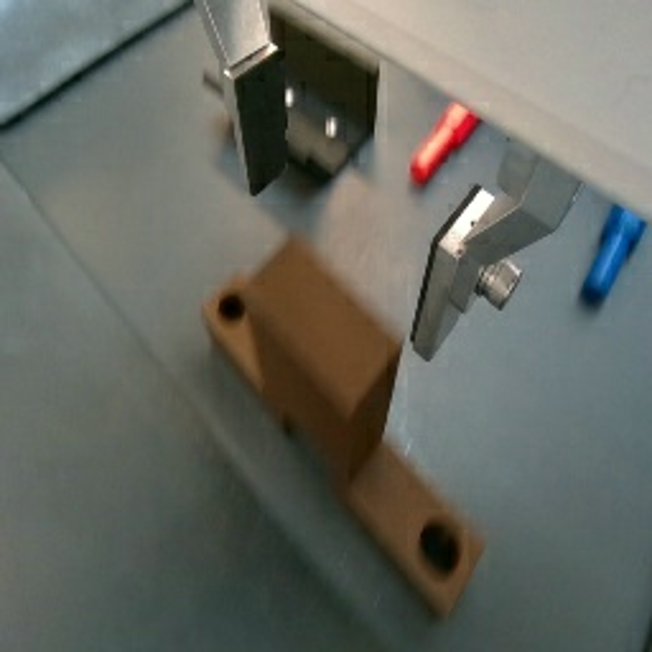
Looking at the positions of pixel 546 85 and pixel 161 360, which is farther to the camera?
pixel 161 360

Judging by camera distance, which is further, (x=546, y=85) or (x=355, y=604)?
(x=355, y=604)

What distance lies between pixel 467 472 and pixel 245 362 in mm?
136

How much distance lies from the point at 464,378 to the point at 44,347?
246 mm

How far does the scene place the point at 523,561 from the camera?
8.14 inches

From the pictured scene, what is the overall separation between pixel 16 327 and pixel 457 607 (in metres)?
0.26

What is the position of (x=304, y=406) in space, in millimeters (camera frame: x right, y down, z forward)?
(-6, 27, 179)

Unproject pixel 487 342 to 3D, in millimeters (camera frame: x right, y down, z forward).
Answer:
(111, 8, 261)

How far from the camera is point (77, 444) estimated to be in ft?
0.60

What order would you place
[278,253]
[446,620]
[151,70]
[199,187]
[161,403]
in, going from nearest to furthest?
[278,253] < [446,620] < [161,403] < [199,187] < [151,70]

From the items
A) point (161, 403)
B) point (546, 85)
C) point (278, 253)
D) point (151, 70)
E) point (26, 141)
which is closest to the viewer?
point (546, 85)

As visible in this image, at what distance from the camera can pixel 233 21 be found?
13.4 cm

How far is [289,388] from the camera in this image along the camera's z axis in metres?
0.18

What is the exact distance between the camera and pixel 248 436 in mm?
241

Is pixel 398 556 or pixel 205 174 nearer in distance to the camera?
pixel 398 556

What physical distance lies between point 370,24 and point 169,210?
0.901 feet

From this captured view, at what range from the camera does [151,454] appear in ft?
0.66

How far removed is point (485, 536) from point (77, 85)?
465 millimetres

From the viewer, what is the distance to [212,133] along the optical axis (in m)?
0.36

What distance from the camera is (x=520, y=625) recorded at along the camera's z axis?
7.69 inches

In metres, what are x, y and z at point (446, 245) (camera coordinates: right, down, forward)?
(0.036, -0.017, 0.113)

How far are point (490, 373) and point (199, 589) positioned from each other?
191 millimetres

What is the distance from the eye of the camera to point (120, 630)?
0.14 metres
